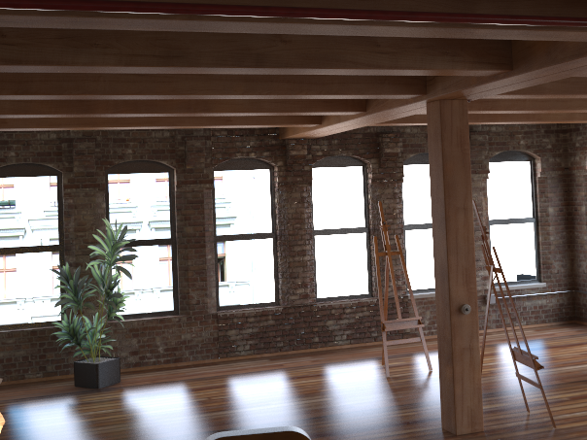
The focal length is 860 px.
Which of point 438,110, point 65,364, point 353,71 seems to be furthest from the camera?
point 65,364

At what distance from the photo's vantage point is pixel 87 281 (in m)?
10.9

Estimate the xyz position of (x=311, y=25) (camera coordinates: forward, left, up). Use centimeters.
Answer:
(443, -9, 101)

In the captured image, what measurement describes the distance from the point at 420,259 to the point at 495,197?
1.66 metres

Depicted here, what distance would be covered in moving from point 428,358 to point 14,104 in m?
5.82

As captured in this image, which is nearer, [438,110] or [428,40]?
[428,40]

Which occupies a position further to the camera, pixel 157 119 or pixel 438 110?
pixel 157 119

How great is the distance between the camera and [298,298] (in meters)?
12.6

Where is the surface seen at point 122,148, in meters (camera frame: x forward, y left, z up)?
(11.74, 2.31, 0.98)

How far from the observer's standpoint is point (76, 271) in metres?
10.8

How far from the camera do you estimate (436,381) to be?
10.2m

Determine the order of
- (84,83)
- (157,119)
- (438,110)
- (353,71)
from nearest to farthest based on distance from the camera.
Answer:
(353,71) → (84,83) → (438,110) → (157,119)

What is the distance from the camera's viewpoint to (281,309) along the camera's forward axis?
12465mm

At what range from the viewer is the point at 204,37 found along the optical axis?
18.7 ft

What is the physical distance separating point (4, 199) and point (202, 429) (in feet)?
15.4

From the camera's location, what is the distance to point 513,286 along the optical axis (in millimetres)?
13622

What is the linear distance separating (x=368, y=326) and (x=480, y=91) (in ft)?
20.2

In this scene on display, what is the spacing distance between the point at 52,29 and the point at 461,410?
4928 millimetres

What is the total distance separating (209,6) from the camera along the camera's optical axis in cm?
356

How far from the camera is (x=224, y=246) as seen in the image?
40.6 ft

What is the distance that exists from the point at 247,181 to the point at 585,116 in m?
4.87

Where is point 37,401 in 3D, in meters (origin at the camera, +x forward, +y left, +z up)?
(10.29, 2.96, -2.10)

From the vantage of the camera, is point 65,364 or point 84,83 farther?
point 65,364
